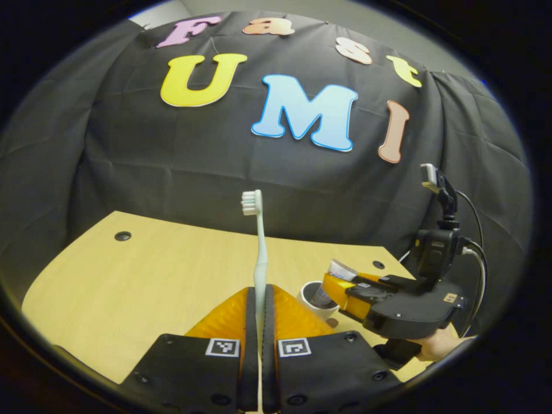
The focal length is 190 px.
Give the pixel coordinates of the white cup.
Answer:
(314,307)

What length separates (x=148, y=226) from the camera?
1.871 ft

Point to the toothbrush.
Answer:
(260, 253)

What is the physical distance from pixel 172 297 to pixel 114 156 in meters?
0.771

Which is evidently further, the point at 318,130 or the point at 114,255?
the point at 318,130

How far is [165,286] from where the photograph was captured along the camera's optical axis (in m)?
0.346

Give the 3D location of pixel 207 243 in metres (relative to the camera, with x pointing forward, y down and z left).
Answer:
(0.579, 0.140, 0.229)

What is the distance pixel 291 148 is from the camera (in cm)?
69.8

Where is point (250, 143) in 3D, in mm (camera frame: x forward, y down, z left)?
(677, -284, 96)

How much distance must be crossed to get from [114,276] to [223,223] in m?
0.520

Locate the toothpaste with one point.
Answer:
[337, 269]

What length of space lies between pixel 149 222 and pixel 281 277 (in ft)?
1.800

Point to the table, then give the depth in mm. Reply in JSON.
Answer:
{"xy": [133, 276], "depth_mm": 329}

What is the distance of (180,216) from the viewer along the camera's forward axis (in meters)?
0.735

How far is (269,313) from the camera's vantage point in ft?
0.314

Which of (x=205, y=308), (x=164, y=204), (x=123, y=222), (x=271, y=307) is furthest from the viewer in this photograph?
(x=164, y=204)

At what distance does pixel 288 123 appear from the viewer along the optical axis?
667 millimetres

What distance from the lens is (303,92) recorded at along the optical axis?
626 mm

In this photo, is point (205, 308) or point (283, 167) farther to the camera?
point (283, 167)

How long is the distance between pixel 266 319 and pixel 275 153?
0.686 m

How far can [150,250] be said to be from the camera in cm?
44.9
